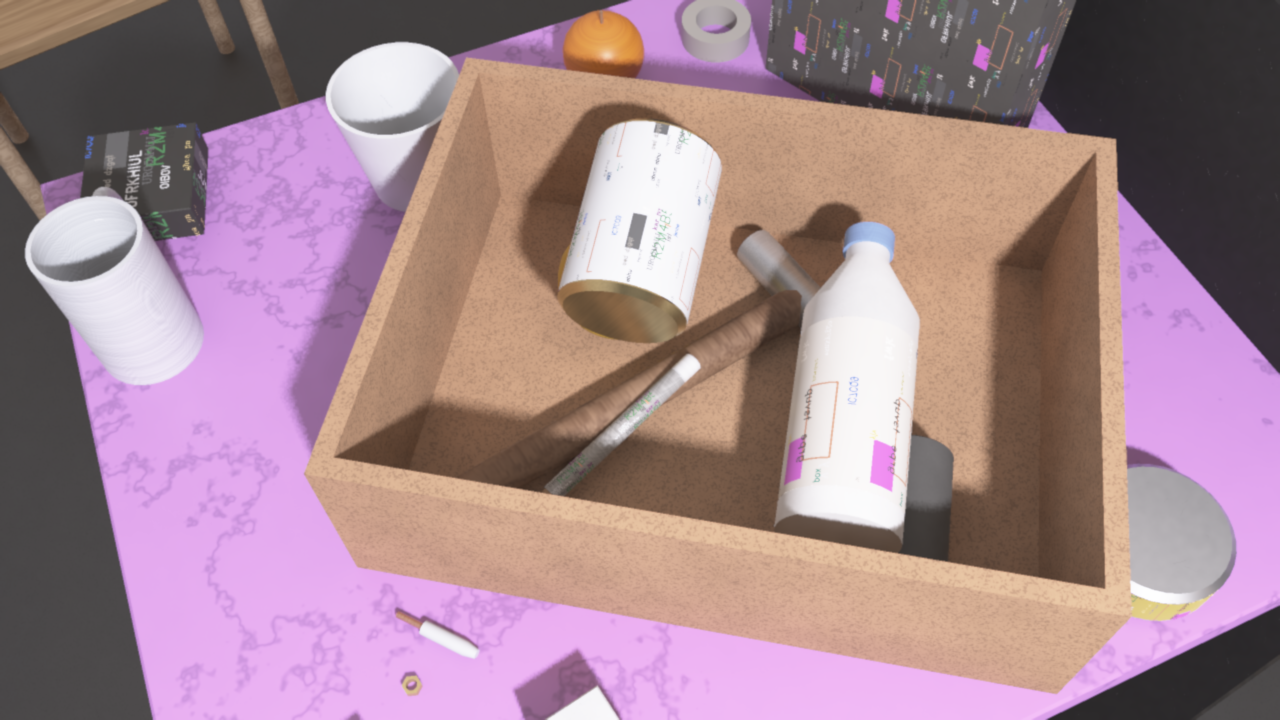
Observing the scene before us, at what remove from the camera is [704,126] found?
73.0 centimetres

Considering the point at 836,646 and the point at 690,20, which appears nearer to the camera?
the point at 836,646

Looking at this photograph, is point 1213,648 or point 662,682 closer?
point 662,682

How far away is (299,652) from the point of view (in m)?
0.65

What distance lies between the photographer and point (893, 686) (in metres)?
0.64

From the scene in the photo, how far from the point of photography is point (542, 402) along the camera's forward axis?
73.3 cm

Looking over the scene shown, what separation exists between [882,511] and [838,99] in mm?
382

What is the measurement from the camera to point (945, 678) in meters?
0.64

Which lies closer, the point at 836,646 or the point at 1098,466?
the point at 1098,466

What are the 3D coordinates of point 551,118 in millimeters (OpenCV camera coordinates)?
(-57, -156, 750)

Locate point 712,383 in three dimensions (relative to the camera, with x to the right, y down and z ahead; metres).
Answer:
(0.046, 0.015, 0.739)

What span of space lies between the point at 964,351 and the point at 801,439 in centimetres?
18.7

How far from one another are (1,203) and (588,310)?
1641 millimetres

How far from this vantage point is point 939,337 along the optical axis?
755 mm

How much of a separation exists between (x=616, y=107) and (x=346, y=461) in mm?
290

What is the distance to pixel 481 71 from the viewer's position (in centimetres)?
72.8

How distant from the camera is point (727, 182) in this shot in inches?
30.28

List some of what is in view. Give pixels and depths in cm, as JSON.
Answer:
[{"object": "can", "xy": [1175, 543], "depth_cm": 64.0}]
